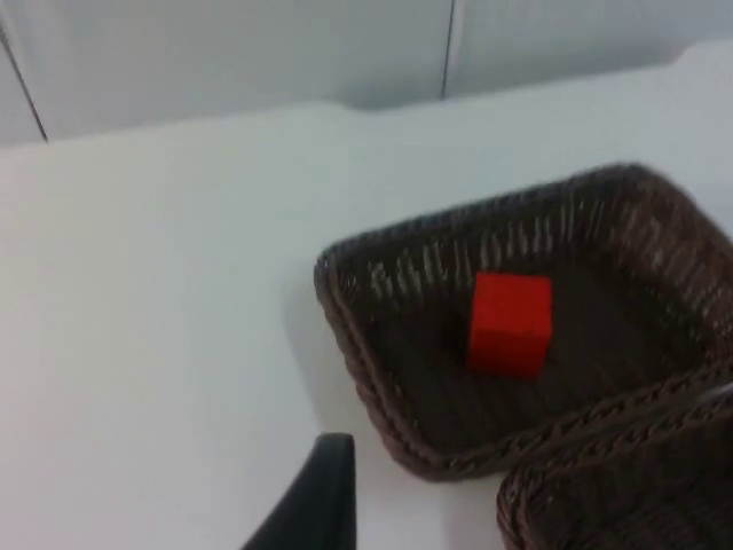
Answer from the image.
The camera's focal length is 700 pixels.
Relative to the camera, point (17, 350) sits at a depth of 51 cm.
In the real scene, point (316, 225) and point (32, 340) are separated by 24 cm, point to point.
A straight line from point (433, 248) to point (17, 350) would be 31 cm long.
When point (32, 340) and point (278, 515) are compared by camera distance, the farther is point (32, 340).
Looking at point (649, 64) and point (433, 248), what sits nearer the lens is point (433, 248).
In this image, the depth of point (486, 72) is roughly 75 cm.
